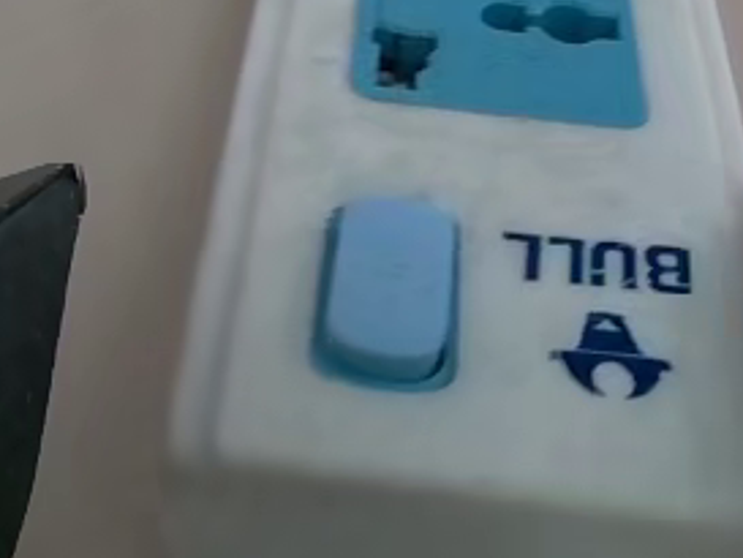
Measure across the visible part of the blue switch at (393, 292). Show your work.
Physical size ≈ 1.2 cm
Edges: (319, 292), (455, 292)
Size in the image = 455 − 319 = 136 px
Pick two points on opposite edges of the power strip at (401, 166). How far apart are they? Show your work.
Physical size ≈ 5.8 cm
Edges: (213, 201), (735, 105)
Size in the image = √((735 − 213)² + (201 − 105)²) = 531 px
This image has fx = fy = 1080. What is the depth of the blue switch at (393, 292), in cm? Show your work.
Depth = focal length × physical size ÷ size in the image = 1080 × 1.2 ÷ 136 = 9.5 cm
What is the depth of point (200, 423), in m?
0.086
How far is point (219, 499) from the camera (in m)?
0.089
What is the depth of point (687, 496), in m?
0.085
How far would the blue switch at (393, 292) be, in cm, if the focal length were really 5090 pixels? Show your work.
Depth = focal length × physical size ÷ size in the image = 5090 × 1.2 ÷ 136 = 44.9 cm
